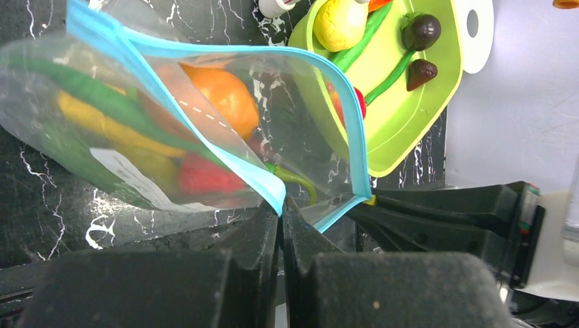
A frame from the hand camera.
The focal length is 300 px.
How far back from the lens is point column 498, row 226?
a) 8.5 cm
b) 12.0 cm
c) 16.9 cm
c
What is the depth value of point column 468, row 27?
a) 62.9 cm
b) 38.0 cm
a
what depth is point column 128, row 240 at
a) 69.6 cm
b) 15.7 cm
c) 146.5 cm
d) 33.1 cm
d
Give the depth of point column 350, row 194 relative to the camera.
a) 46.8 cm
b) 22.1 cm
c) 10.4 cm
b
